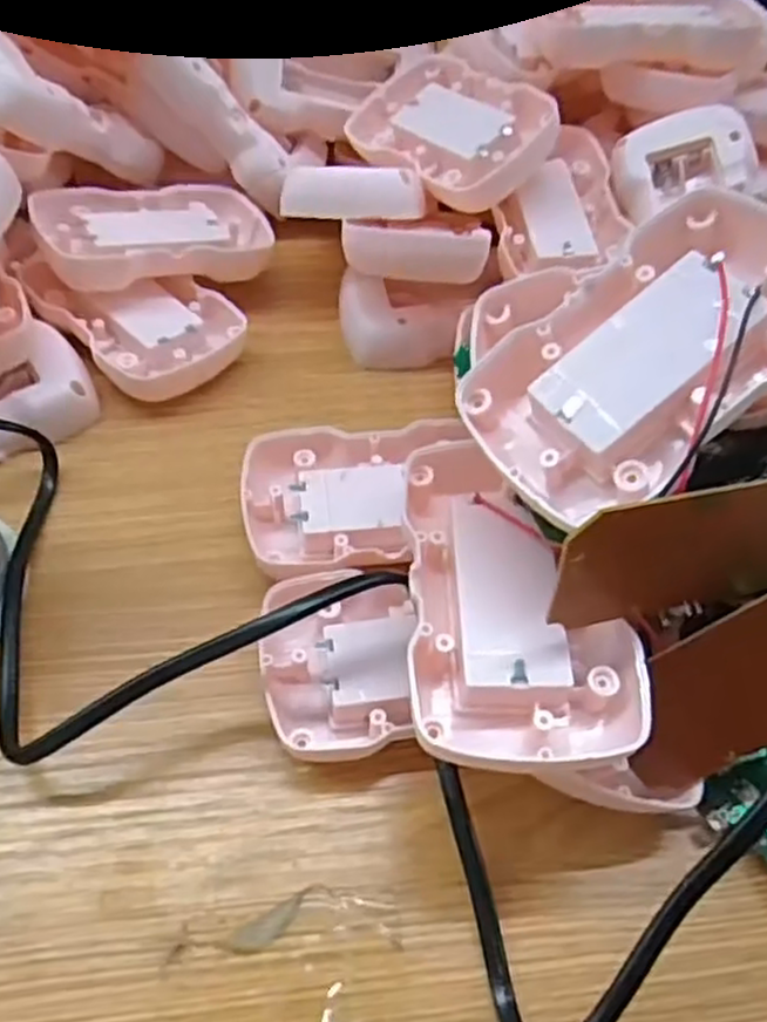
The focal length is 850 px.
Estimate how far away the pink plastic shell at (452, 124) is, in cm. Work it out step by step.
Opposite edges: (379, 85), (535, 170)
True size ≈ 7.2 cm
Size in the image = √((535 - 379)² + (170 - 85)²) = 178 px
Depth = focal length × true size / size in the image = 850 × 7.2 / 178 = 34.4 cm
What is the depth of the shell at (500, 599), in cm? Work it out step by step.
Opposite edges: (471, 441), (471, 769)
True size ≈ 8.3 cm
Size in the image = 769 - 441 = 328 px
Depth = focal length × true size / size in the image = 850 × 8.3 / 328 = 21.5 cm
